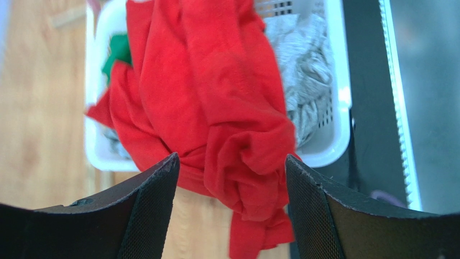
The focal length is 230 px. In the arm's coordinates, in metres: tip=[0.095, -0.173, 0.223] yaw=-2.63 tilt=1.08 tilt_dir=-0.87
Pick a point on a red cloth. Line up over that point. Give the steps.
Red cloth: pixel (243, 161)
Going straight down, the gripper lands at: (254, 165)
Error right in the picture ≈ -0.010 m
Error up in the picture ≈ 0.003 m
Picture right, in the arm's axes = (cos(yaw), sin(yaw)) = (cos(-2.63), sin(-2.63)) = (-0.872, -0.490)
Picture up, in the arm's axes = (-sin(yaw), cos(yaw)) = (0.490, -0.872)
Move = error right × picture right + error up × picture up = -0.010 × (-0.872, -0.490) + 0.003 × (0.490, -0.872) = (0.010, 0.002) m
New position = tip + move = (0.095, -0.173) + (0.010, 0.002) = (0.105, -0.171) m
Distance to move = √(0.010² + 0.002²) = 0.010 m
Lined up before moving (within 0.02 m)? 0.010 < 0.02, so yes
